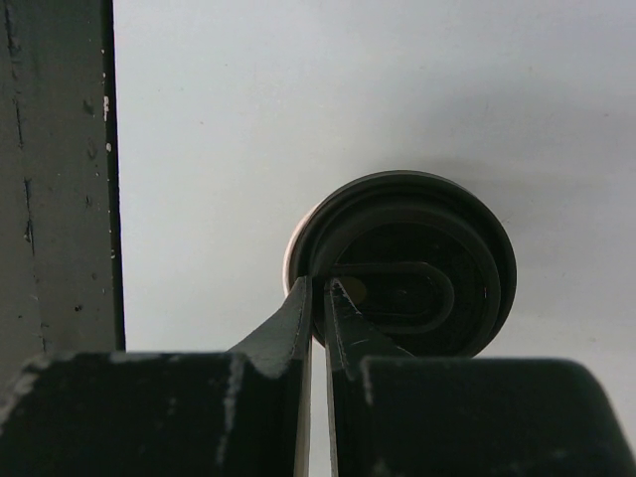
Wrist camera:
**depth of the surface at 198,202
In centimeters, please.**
26.1 centimeters or so.

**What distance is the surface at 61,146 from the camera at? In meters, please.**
About 0.257 meters from the camera.

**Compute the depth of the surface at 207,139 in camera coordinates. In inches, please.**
About 9.8 inches.

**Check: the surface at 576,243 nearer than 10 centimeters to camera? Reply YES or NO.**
NO

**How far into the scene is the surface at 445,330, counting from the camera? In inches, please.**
About 6.1 inches from the camera.

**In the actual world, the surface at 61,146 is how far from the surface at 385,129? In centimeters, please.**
Around 21.4 centimeters, point to point.

